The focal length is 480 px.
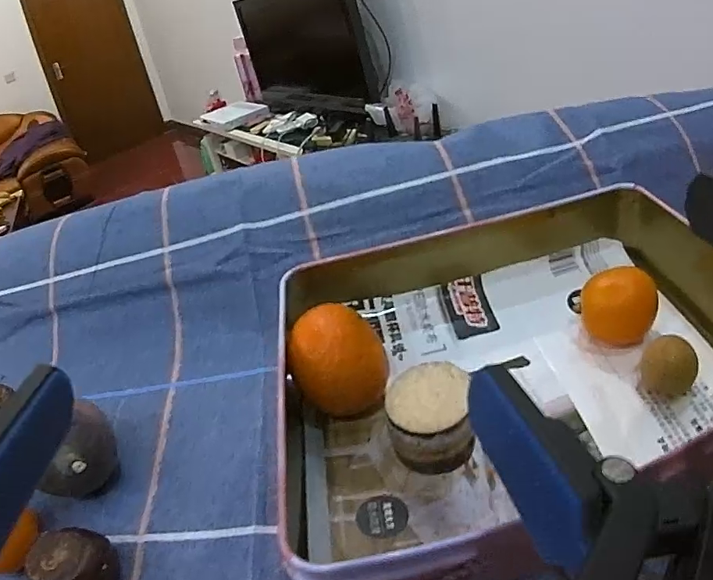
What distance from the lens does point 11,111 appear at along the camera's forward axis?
304.1 centimetres

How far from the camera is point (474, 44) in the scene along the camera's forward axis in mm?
1201

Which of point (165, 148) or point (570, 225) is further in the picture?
point (165, 148)

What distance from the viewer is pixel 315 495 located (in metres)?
0.176

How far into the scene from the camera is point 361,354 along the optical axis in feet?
0.626

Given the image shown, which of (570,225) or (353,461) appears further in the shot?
(570,225)

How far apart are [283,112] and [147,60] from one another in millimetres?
2706

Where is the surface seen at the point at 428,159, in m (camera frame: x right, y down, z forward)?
(0.045, -0.077, 0.281)

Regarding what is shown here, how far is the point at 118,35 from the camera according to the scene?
3414 millimetres

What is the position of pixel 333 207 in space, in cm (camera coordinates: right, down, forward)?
(-1.3, -4.8, 27.7)

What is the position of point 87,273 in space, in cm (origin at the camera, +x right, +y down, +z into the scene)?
(-17.4, -0.7, 27.7)

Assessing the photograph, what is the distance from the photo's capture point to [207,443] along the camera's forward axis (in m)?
0.207

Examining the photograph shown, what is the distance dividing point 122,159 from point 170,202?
4.028 meters

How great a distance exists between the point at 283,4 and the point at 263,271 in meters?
1.629

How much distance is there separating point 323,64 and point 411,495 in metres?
1.636

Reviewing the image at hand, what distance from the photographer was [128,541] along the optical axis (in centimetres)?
16.4

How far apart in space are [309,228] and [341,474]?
0.145m

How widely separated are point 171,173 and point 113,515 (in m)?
3.317

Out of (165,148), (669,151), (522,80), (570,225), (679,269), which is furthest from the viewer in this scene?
(165,148)

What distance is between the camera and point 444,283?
0.252m

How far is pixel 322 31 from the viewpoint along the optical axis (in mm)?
1453

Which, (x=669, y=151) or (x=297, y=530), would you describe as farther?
(x=669, y=151)

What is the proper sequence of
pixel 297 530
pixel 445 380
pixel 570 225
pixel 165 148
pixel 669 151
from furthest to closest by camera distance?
pixel 165 148 > pixel 669 151 > pixel 570 225 > pixel 445 380 > pixel 297 530
